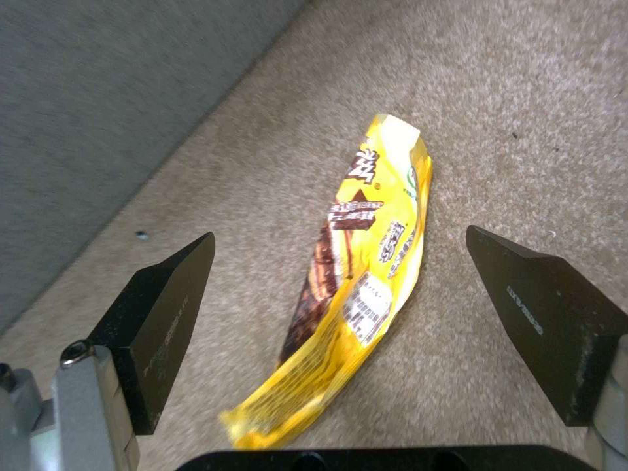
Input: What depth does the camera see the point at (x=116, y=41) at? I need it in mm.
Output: ~235 millimetres
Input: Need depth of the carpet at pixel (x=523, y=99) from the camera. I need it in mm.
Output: ~254 millimetres
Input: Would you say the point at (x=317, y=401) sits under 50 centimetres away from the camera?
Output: yes
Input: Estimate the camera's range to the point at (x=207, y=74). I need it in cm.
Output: ~30.3 centimetres
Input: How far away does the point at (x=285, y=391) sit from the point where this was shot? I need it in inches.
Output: ~6.8 inches
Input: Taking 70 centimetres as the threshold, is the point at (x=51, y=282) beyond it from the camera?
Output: no
